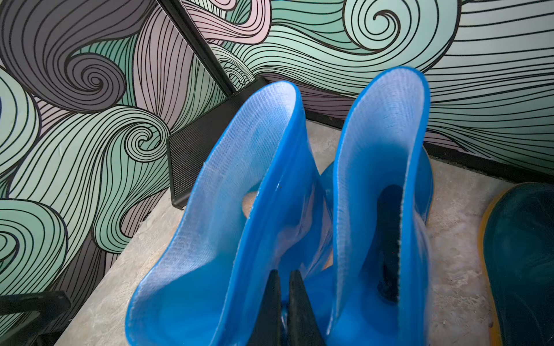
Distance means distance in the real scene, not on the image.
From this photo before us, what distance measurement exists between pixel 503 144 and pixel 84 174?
0.78 meters

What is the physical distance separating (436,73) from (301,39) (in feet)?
0.72

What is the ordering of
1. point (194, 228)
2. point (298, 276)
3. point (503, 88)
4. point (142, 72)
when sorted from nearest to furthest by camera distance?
1. point (298, 276)
2. point (194, 228)
3. point (503, 88)
4. point (142, 72)

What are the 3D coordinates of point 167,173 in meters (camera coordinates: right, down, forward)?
(-0.332, 0.006, 0.565)

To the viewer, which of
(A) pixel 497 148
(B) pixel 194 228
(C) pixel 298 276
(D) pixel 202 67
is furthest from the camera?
(D) pixel 202 67

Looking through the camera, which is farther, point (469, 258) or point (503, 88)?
point (469, 258)

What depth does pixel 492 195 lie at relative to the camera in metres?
0.29

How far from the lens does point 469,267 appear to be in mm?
266

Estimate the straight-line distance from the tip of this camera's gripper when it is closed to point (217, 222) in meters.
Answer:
0.07

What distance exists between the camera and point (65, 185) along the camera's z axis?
40.7cm

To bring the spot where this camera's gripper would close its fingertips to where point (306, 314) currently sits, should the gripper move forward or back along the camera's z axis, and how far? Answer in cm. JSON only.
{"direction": "back", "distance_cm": 2.7}

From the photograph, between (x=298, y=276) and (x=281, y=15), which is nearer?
(x=298, y=276)

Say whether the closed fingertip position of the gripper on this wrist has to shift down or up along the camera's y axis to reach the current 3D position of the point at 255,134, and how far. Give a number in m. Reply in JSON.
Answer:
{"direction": "up", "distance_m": 0.077}

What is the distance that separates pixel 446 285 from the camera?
265 millimetres

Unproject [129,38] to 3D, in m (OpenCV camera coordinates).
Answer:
(-0.316, -0.257, 0.403)

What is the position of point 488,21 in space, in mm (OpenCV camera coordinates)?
(222, -150, 208)

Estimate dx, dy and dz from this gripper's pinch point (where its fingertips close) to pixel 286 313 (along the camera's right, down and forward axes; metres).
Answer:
(0.001, 0.003, -0.017)

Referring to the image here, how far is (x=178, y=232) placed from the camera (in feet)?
0.40

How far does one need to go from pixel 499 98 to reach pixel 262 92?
0.33 meters

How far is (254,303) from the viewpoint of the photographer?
100 mm

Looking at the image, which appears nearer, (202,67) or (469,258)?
(469,258)

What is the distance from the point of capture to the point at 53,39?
33.1 cm

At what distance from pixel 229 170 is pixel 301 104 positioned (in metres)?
0.07

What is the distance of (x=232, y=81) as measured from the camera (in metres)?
0.59

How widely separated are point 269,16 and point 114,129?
40.4cm

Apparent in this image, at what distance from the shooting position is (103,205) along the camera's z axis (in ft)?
1.54

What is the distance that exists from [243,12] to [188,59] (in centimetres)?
21.6
